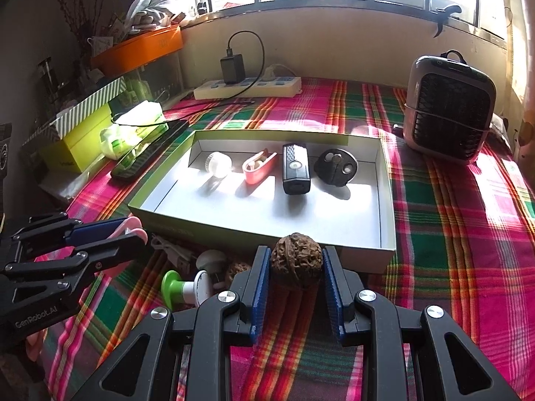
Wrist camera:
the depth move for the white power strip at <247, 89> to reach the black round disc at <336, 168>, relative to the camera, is closer
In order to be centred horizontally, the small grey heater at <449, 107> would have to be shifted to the left.
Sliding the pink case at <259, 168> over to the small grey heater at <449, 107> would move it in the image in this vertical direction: up.
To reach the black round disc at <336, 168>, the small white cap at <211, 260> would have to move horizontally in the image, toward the right.
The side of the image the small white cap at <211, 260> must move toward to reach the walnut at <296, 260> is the right.
